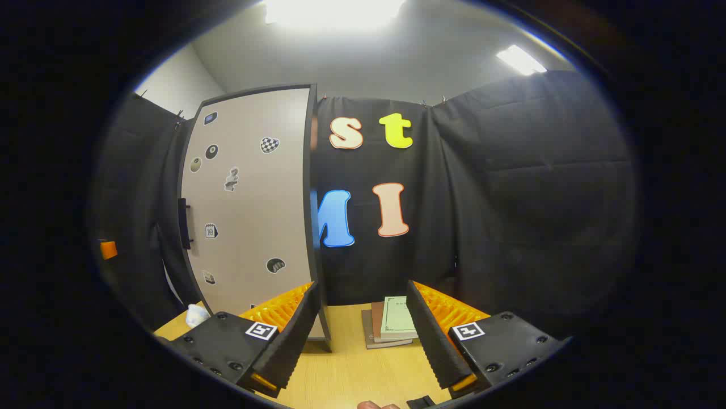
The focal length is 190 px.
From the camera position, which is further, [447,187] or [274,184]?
[447,187]

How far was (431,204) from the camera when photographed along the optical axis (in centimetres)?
86.1

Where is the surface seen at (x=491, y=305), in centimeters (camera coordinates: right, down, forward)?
(53.9, 46.3, 51.3)

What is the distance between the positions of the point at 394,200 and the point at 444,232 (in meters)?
0.34

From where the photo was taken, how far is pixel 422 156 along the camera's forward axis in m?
0.94

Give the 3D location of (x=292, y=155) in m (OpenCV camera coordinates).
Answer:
(-0.174, -0.148, 0.399)

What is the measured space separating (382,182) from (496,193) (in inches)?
23.83

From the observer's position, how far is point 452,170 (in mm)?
745

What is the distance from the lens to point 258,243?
400 millimetres

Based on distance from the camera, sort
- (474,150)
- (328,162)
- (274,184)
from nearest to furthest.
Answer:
(274,184), (474,150), (328,162)

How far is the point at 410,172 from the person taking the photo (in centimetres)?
97.3

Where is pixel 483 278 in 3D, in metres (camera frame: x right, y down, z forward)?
(0.503, 0.331, 0.584)

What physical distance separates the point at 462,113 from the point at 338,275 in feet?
3.78

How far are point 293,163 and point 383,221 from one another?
26.66 inches

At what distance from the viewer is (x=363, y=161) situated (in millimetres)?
979

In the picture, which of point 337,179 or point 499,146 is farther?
point 337,179

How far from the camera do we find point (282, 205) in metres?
0.40

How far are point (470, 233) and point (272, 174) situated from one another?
30.00 inches

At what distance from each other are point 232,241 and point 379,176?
80.8 centimetres

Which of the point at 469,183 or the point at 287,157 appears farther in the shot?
the point at 469,183

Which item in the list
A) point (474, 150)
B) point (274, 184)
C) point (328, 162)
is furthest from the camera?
point (328, 162)

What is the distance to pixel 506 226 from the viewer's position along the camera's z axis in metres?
0.52

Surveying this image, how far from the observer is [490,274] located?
0.56m
